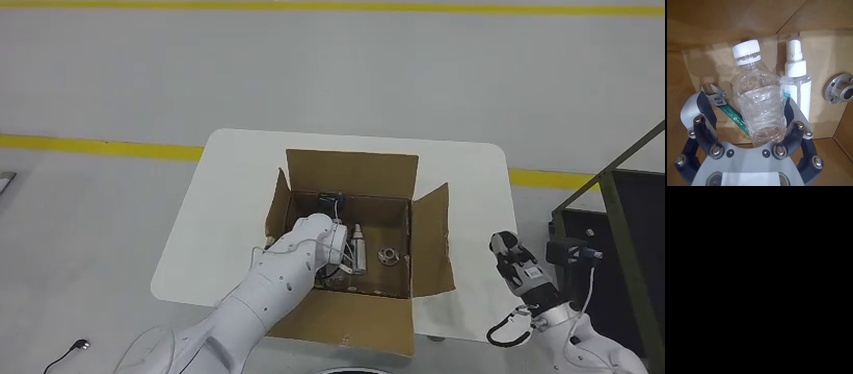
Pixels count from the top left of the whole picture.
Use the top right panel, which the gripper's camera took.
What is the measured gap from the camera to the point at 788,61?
0.12m

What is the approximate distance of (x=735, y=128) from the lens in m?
0.19

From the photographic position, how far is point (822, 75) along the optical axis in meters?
0.15

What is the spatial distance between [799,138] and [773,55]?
11.4cm

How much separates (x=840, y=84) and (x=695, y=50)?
25.0 centimetres

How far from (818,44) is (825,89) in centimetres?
7.6

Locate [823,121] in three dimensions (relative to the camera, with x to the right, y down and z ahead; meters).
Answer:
(0.137, 0.062, 0.192)

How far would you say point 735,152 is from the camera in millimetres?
54

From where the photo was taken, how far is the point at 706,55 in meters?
0.12

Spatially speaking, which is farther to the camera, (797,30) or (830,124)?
(830,124)

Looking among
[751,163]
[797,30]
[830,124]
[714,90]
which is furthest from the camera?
[830,124]

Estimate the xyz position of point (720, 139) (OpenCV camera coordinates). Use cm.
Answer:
(-10.3, 12.2, 20.3)

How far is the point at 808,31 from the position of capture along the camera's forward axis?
12.2cm

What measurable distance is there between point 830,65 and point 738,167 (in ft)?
0.60

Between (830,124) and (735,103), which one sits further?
(830,124)

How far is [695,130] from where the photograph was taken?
64 millimetres

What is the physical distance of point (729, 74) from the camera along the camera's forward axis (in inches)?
5.43

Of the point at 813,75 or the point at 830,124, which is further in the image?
the point at 830,124

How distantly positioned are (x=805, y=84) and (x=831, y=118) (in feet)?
0.43

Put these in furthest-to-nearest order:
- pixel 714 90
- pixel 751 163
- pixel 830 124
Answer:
pixel 830 124 → pixel 714 90 → pixel 751 163

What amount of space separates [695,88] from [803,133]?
18.4 centimetres

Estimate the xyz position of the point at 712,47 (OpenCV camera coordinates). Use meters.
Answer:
(-0.073, -0.070, 0.120)

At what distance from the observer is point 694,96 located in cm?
9.0
